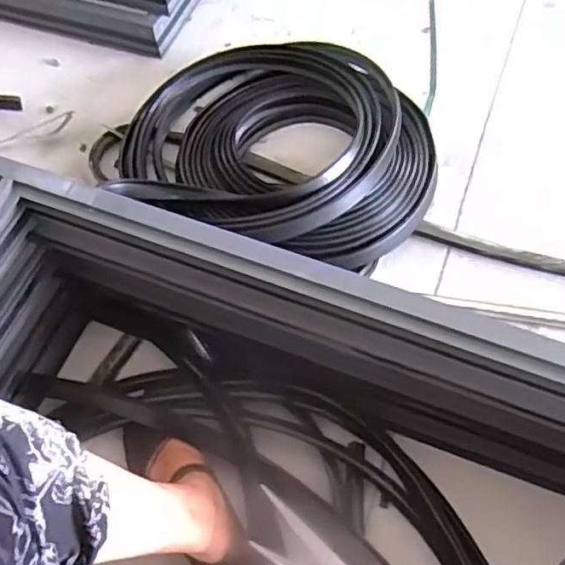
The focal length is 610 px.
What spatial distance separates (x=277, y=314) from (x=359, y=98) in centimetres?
48.8

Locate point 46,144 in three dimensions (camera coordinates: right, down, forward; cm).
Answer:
(-42.8, -25.0, 111.0)

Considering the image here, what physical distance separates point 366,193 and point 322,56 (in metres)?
0.316

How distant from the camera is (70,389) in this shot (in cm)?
87.9

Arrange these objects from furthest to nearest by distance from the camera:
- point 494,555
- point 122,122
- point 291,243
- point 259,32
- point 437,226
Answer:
point 259,32 → point 122,122 → point 437,226 → point 291,243 → point 494,555

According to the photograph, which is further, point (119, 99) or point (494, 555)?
point (119, 99)

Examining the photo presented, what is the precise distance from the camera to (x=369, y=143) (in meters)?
0.987

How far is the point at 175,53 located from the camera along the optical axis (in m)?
1.207

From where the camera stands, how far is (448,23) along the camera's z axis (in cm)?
118.8

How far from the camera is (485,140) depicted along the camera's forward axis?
1.083 metres

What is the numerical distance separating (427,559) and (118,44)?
1098 millimetres

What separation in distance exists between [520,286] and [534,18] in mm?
616

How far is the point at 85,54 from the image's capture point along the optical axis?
124.6cm

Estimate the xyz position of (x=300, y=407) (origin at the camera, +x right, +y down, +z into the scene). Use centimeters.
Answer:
(2.4, 16.5, 80.8)

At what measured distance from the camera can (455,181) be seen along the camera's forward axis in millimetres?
1043

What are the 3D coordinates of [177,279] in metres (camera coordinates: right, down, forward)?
(-0.120, -0.003, 0.702)

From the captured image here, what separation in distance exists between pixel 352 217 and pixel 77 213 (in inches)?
16.41

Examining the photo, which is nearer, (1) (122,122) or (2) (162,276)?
(2) (162,276)

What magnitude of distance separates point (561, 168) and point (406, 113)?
287 millimetres

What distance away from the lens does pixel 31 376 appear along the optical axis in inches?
33.99

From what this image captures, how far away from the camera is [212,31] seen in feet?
4.031

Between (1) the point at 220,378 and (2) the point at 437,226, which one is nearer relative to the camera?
(1) the point at 220,378

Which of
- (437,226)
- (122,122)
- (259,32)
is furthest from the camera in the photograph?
(259,32)
